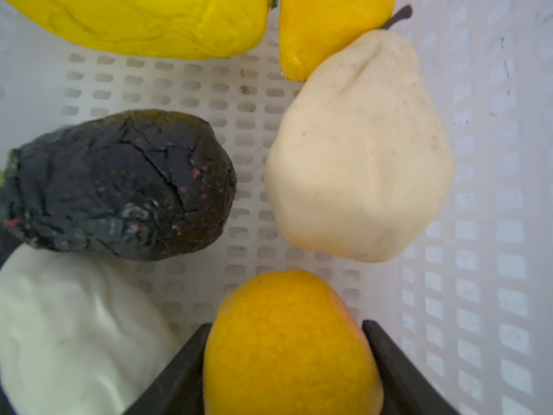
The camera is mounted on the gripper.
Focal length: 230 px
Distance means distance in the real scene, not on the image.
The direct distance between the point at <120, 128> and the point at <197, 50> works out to six centimetres.
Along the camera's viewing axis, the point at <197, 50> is eleven centimetres out.
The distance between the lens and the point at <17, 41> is twelve centimetres.
